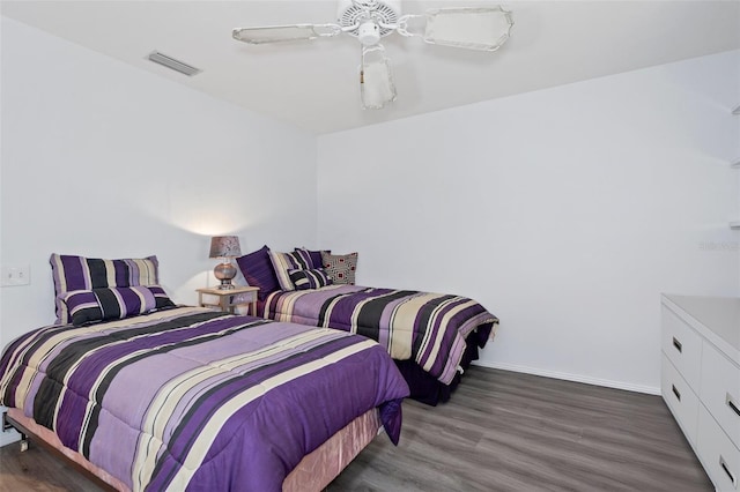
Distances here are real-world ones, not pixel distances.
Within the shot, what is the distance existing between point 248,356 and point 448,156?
2882mm

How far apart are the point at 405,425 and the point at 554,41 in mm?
2729

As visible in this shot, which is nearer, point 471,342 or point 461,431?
point 461,431

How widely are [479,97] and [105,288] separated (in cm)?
337

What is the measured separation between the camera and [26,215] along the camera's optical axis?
230 cm

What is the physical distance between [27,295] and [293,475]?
2107 mm

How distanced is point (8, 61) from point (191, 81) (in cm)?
116

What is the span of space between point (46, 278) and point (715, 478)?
3.76m

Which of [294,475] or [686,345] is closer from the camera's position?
[294,475]

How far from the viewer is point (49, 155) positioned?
2412 mm

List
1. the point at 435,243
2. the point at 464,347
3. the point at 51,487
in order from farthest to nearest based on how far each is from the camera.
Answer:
the point at 435,243 > the point at 464,347 > the point at 51,487

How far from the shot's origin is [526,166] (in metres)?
3.40

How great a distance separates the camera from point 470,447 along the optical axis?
7.11ft

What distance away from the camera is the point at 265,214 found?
160 inches

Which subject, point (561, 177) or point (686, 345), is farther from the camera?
point (561, 177)

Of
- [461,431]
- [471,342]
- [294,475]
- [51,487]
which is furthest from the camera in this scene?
[471,342]

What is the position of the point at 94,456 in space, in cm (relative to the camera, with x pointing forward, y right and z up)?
(148, -109, -84)

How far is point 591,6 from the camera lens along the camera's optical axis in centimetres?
214

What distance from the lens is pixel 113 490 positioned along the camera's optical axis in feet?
4.81

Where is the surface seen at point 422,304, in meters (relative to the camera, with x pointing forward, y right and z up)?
(3.02, 0.42, -0.47)

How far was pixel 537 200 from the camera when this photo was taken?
3.35m

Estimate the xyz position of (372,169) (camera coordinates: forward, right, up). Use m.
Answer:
(4.32, 0.03, 0.89)

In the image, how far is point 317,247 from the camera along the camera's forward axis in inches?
190
